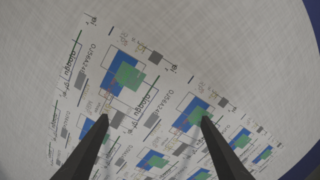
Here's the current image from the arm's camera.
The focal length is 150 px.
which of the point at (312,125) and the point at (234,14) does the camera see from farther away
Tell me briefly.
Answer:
the point at (312,125)
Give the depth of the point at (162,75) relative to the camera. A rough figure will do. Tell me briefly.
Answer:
The depth is 11 cm.
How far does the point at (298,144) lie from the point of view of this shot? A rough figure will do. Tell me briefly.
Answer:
The point at (298,144) sits about 16 cm away.
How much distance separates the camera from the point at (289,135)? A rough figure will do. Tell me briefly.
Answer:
Looks like 14 cm.
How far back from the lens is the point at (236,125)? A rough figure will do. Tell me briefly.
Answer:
Its depth is about 13 cm.
